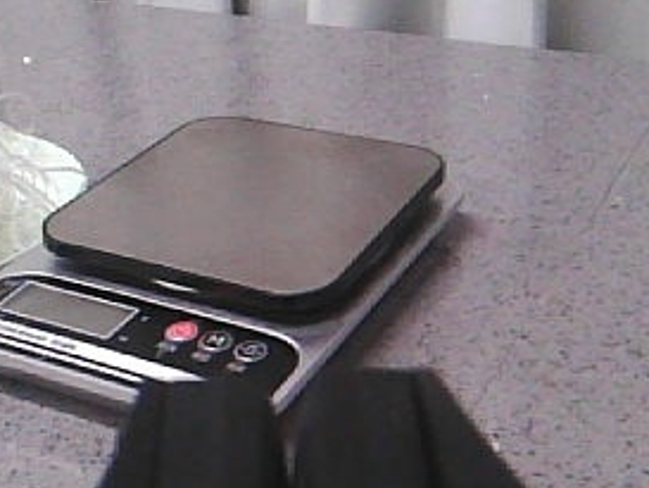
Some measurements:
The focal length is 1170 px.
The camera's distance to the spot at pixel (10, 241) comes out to 19.2 in.
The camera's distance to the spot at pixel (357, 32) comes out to 32.1 in.
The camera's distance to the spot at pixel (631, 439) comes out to 16.1 in.
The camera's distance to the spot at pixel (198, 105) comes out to 27.4 in.
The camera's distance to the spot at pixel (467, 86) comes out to 28.0 in.
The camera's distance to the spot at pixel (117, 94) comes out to 28.4 in.
